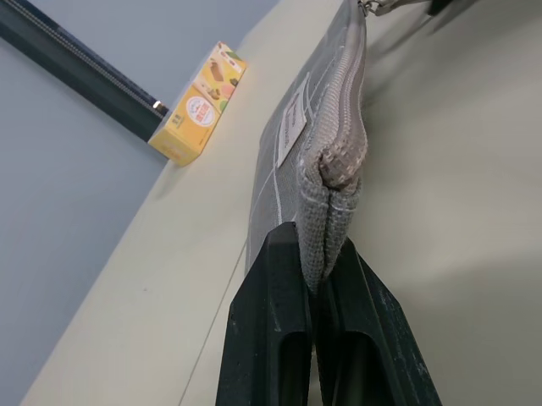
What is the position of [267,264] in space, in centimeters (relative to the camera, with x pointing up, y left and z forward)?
(-1.3, 0.1, 7.0)

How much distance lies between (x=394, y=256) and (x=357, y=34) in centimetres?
7.9

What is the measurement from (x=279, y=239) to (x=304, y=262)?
1.1cm

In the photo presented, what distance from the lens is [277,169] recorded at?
0.504ft

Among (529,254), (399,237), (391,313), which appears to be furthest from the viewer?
(399,237)

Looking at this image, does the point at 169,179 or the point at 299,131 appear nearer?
the point at 299,131

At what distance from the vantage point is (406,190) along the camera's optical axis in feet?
0.440

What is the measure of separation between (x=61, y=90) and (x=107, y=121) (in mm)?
119

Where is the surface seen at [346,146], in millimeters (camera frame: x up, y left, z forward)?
(11, -14, 63)

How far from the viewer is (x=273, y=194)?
0.495 feet

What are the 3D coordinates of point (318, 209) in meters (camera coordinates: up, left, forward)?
(-0.001, -0.009, 0.063)

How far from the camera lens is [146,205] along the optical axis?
53.1cm

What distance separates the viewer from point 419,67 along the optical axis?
178 mm

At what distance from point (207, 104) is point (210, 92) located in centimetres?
2.2

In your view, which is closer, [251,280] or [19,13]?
[251,280]

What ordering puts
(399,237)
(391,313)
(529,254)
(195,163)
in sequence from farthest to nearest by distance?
(195,163) → (399,237) → (529,254) → (391,313)

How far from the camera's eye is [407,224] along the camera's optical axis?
0.124 metres

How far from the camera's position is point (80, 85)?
31.06 inches

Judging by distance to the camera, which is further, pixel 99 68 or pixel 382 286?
pixel 99 68

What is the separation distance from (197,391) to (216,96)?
42.3cm

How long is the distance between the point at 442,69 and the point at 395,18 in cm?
9.7

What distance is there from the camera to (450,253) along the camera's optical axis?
0.347 ft

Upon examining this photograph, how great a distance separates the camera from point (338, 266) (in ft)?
0.227
